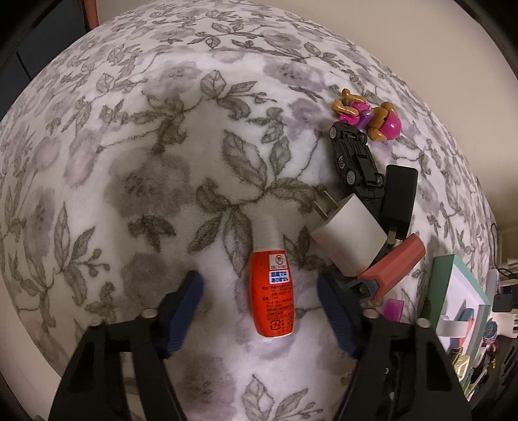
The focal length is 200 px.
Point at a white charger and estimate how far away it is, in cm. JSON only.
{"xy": [349, 235], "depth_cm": 11.8}
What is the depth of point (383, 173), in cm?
17.1
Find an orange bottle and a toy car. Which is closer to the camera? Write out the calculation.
Orange bottle: pixel (272, 304), depth ≈ 10.6 cm
Toy car: pixel (356, 170), depth ≈ 13.2 cm
Comparison: 10.6 < 13.2
Closer to the camera: orange bottle
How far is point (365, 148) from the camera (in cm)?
14.3
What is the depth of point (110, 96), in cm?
13.6
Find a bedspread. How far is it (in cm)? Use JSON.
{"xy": [186, 120], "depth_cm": 14.3}
